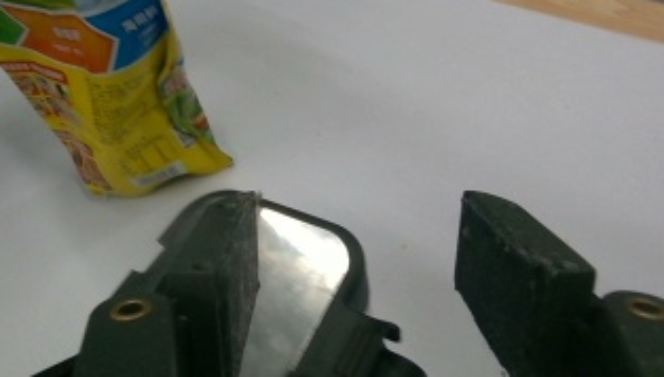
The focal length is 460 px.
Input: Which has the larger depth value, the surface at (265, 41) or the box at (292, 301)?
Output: The surface at (265, 41).
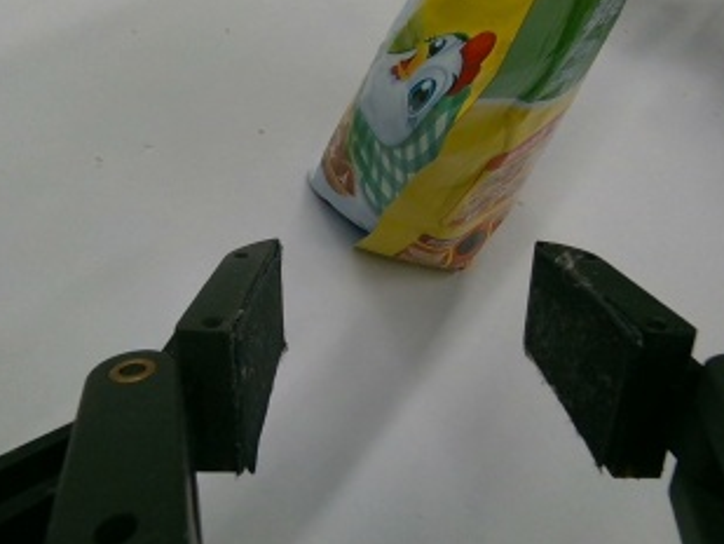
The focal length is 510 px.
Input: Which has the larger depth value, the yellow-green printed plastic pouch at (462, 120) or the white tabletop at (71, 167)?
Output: The white tabletop.
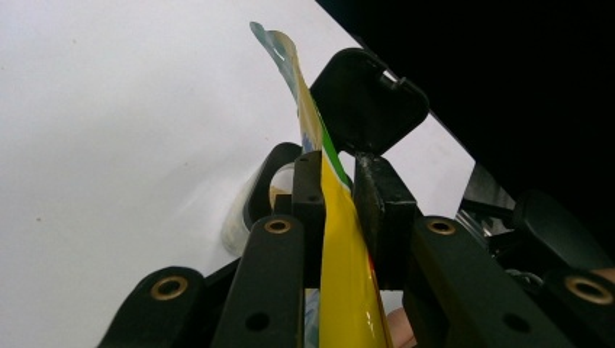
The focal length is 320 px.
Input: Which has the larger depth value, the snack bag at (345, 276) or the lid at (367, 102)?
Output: The lid.
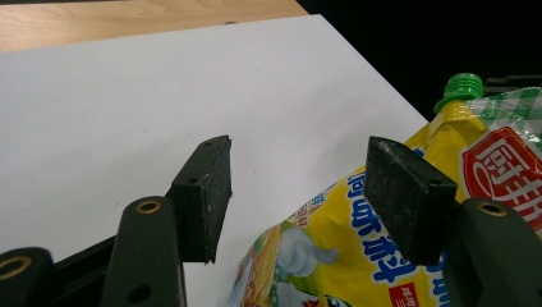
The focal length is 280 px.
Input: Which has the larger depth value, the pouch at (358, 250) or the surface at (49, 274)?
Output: The pouch at (358, 250).
